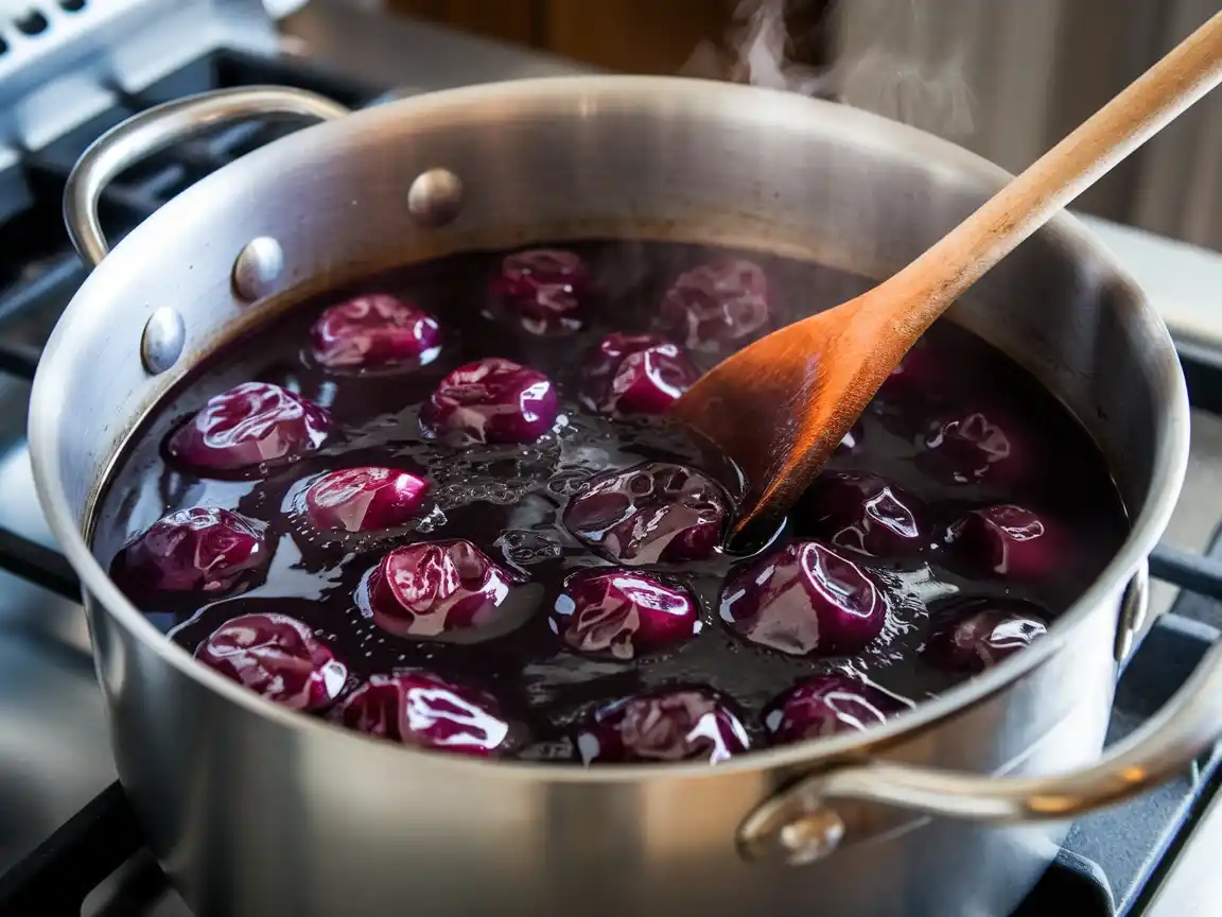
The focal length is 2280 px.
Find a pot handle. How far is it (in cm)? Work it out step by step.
Location: (161, 137)
Edge pixels: (64, 201), (313, 93)
Span in the image = sqrt((313 - 64)^2 + (201 - 93)^2) = 271 px
Physical span: about 7.7 cm
Depth = focal length * physical span / span in the image = 2280 * 7.7 / 271 = 64.8 cm
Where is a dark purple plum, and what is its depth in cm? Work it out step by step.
Location: (426, 713)
Edge pixels: (344, 699), (509, 728)
Span in the image = sqrt((509 - 344)^2 + (728 - 699)^2) = 168 px
Physical span: about 4.0 cm
Depth = focal length * physical span / span in the image = 2280 * 4.0 / 168 = 54.3 cm
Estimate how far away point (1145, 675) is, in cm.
63.4
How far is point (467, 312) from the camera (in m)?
0.728
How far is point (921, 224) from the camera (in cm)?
70.2
